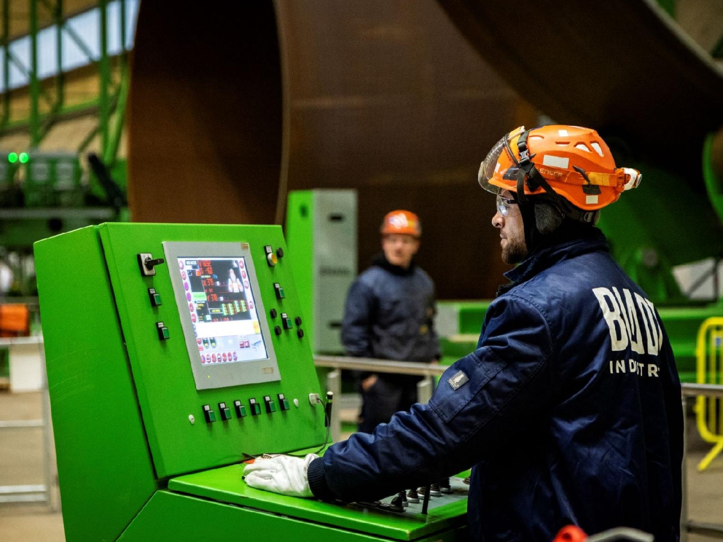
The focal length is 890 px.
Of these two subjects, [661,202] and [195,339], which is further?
[661,202]

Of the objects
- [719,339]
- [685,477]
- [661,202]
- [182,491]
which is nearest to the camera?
[182,491]

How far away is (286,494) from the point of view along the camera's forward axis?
83.6 inches

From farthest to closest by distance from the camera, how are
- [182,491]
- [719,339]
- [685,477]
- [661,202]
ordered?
[661,202] > [719,339] > [685,477] > [182,491]

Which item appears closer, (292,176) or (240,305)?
(240,305)

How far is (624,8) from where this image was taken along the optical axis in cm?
678

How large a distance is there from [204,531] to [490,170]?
1.13 m

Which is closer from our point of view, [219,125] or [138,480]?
[138,480]

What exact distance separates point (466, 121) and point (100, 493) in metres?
6.75

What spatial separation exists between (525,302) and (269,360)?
1.01 m

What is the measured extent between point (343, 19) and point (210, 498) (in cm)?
702

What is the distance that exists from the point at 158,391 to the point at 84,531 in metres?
0.49

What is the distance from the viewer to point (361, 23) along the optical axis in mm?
8547

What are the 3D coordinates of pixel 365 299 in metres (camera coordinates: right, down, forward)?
(0.03, 0.20, 6.09)

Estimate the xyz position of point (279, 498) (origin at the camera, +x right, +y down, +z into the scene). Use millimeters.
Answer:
(-195, 538, 2100)

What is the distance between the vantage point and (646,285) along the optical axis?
858 cm

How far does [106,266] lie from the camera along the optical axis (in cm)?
232

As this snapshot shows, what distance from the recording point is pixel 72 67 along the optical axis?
99.3 ft

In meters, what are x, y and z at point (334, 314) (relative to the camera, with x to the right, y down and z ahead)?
(-0.23, 0.38, 7.77)

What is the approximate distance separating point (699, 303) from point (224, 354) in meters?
7.55

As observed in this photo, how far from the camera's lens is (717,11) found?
616 inches

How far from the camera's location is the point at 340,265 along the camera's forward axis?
7.69m

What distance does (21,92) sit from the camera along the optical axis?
32437 mm
